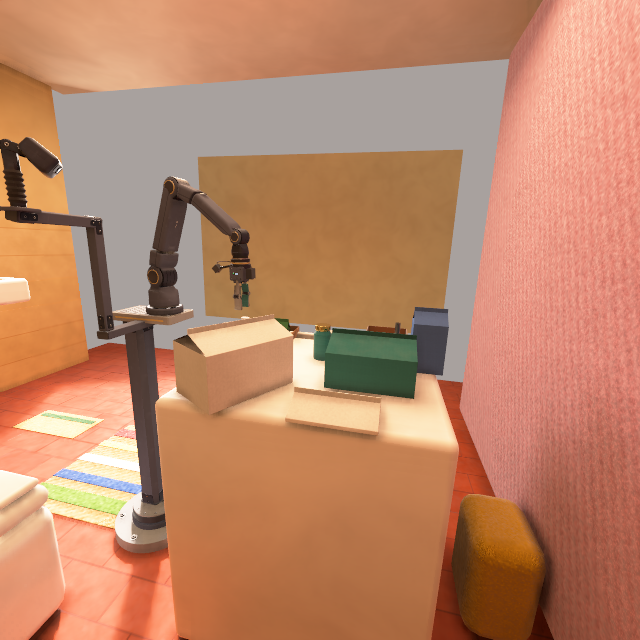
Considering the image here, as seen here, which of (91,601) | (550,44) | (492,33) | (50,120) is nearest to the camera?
(91,601)

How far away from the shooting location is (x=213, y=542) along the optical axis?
915mm

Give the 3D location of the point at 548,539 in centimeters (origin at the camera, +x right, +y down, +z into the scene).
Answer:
(70.8, 68.0, 99.4)

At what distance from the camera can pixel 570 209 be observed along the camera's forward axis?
1024 mm

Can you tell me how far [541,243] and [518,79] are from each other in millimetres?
1008

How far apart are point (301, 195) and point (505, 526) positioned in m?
4.620

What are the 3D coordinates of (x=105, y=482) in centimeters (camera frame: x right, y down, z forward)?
(-112.7, 85.4, 168.6)

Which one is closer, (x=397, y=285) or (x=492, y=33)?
(x=492, y=33)

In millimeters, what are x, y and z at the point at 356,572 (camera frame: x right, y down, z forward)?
(94, 651, 827)

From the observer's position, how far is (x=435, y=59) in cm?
223.8

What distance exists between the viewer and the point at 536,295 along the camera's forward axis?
47.70 inches

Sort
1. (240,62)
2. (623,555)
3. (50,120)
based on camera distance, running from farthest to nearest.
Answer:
(50,120) → (240,62) → (623,555)

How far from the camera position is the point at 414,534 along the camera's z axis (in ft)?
2.512

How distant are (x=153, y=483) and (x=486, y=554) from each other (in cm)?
131.6

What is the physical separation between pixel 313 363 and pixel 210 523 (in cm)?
56.2

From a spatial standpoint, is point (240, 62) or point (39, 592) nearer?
point (39, 592)

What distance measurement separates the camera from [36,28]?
80.53 inches

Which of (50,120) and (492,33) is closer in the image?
(492,33)

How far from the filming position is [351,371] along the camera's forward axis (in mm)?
925

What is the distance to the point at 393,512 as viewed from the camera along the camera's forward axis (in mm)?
765

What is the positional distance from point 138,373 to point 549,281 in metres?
1.580

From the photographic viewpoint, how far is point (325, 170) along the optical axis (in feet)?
15.286

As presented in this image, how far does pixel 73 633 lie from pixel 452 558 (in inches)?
52.81
